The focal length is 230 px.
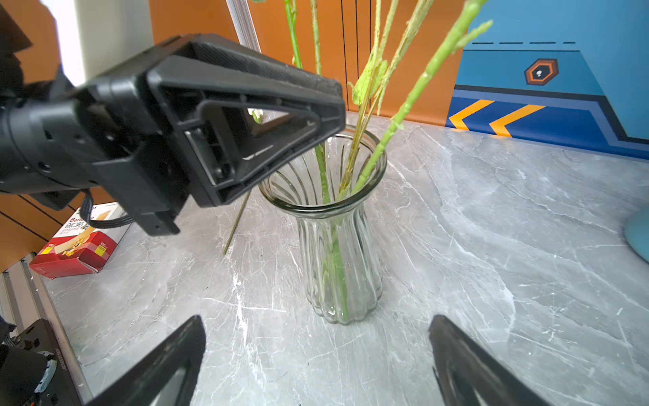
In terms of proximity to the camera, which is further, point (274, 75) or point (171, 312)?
point (171, 312)

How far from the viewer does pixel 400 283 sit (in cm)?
31.7

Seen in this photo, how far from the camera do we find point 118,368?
0.30 meters

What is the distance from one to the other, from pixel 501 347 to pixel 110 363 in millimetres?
495

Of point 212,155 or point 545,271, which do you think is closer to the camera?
point 212,155

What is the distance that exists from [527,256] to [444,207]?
12.0cm

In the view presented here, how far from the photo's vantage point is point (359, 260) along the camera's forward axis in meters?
0.22

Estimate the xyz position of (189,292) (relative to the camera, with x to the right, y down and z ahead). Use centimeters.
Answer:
(-20.3, 14.4, 36.3)

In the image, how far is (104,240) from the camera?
0.44 m

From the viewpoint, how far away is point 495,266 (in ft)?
1.02

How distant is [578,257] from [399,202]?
0.24 meters

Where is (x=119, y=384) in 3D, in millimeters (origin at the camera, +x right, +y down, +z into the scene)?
(-53, 48, 62)

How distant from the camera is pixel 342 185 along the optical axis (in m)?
0.21

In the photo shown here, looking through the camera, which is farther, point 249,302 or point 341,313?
point 249,302

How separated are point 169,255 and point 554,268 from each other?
596mm

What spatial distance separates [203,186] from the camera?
0.390ft

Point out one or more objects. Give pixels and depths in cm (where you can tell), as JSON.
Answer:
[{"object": "ribbed glass vase", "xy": [339, 246]}, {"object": "red box", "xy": [77, 246], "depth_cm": 41.5}]

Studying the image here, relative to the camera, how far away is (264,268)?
1.212 ft
